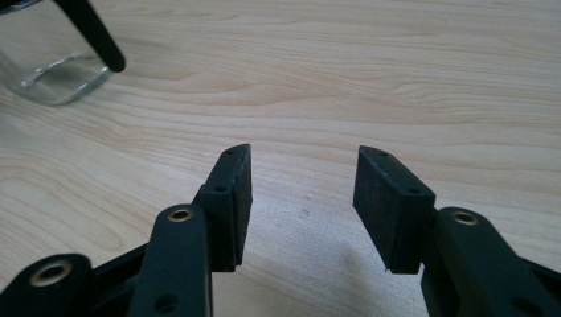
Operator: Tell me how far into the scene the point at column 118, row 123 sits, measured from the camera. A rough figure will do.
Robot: The depth is 199 mm.
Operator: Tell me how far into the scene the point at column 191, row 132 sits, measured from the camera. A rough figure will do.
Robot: The depth is 186 mm.
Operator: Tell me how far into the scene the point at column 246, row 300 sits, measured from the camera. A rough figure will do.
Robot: The depth is 118 mm.
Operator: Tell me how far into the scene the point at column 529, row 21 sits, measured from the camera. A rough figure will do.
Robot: The depth is 222 mm.
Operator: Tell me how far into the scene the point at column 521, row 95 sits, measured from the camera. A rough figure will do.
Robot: The depth is 173 mm.
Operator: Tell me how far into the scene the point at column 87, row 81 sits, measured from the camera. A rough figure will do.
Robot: The depth is 239 mm.
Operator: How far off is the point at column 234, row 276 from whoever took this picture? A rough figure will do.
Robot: That's 125 mm.
